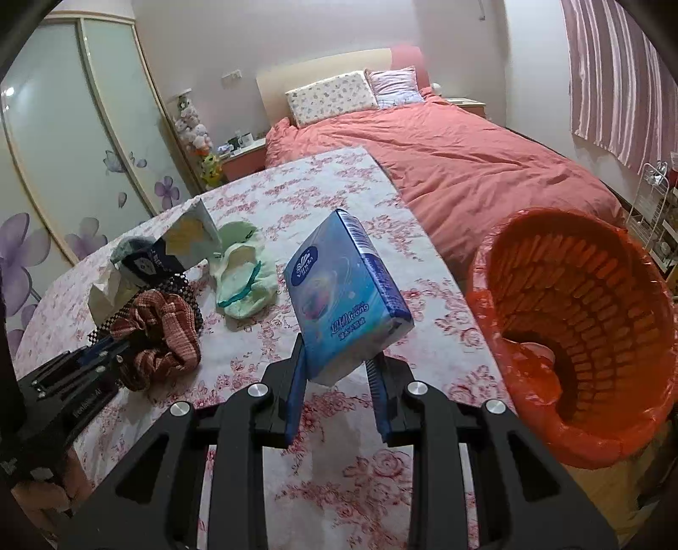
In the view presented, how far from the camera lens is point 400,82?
5.583ft

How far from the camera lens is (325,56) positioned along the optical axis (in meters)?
1.609

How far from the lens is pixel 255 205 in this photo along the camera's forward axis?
35.0 centimetres

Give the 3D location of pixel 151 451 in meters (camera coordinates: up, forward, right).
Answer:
(-0.048, 0.045, -0.052)

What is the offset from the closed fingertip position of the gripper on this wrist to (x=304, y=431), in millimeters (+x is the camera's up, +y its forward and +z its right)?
(-55, 4, -22)

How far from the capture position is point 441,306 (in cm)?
17.5

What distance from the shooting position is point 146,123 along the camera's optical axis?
1.334 meters

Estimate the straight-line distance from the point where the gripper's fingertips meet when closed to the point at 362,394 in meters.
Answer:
0.039

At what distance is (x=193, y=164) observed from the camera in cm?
192.0

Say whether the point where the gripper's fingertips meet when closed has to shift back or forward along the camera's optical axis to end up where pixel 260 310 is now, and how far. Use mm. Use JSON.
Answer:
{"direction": "forward", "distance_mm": 78}

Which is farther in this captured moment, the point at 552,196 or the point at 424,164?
the point at 424,164

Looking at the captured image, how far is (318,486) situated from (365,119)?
1934mm

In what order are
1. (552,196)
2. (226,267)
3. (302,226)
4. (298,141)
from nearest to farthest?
(226,267) < (302,226) < (552,196) < (298,141)

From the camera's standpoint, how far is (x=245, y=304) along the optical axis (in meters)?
0.209

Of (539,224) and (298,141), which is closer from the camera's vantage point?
(539,224)

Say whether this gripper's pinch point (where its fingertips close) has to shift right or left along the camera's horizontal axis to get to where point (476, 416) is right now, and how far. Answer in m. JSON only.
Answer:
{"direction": "right", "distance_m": 0.042}

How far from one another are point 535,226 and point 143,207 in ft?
6.280

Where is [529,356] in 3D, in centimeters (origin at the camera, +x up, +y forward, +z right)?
(-6.3, 15.8, 14.8)

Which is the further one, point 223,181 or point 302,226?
point 223,181

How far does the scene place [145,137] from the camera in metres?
1.339

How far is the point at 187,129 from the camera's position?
1.625 m

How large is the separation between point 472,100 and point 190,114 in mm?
2525

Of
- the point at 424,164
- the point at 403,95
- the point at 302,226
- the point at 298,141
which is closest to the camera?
the point at 302,226

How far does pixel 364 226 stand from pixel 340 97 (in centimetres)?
195.3

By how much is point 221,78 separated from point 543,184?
2.341 m

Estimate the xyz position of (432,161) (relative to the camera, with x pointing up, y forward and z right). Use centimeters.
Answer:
(45.5, 91.9, 36.9)

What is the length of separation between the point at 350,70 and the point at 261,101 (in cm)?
79.3
